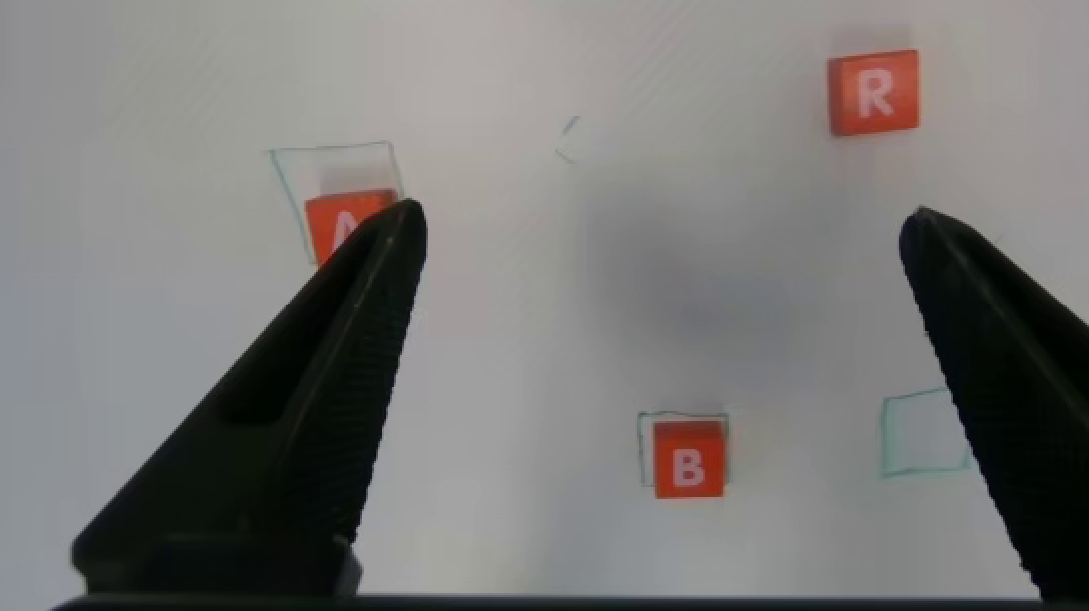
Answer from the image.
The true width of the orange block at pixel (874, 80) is 1.2 in.
